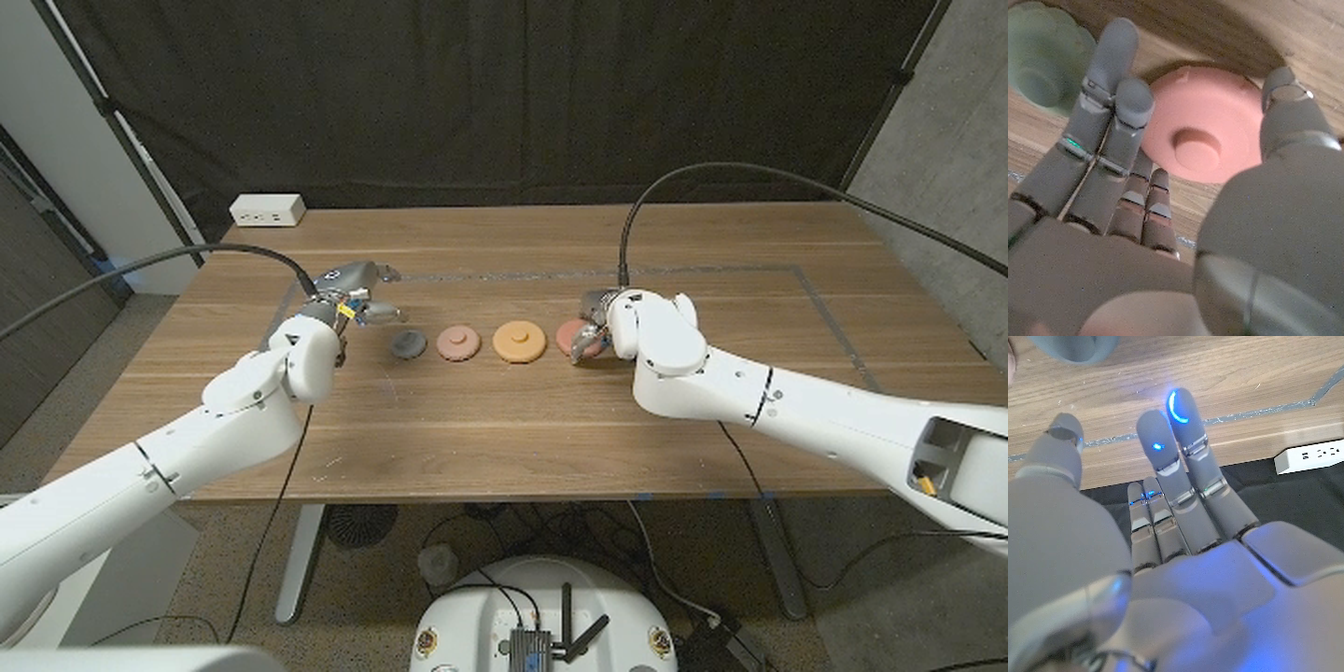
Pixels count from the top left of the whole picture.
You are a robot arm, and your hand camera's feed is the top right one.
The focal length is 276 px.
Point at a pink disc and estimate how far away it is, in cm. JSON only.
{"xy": [1196, 136], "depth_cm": 14.8}
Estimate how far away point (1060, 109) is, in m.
0.157
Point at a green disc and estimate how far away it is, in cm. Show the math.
Location: (1040, 52)
Edges: (1020, 93), (1060, 9)
Size in the image = sqrt((1060 - 1020)**2 + (93 - 9)**2) = 93 px
Real size ~ 4.6 cm
Depth = focal length * real size / size in the image = 276 * 4.6 / 93 = 13.7 cm
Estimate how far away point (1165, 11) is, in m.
0.124
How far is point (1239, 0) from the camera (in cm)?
11.3
